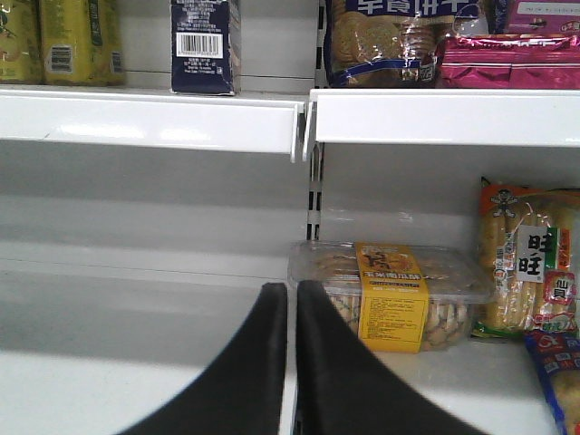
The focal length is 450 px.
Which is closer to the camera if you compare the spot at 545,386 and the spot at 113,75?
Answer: spot at 545,386
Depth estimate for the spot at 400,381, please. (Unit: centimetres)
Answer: 7.3
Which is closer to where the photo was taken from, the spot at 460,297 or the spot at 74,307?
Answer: spot at 460,297
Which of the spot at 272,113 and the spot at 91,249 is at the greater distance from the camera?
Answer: spot at 91,249
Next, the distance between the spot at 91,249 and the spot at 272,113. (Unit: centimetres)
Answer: 53.3
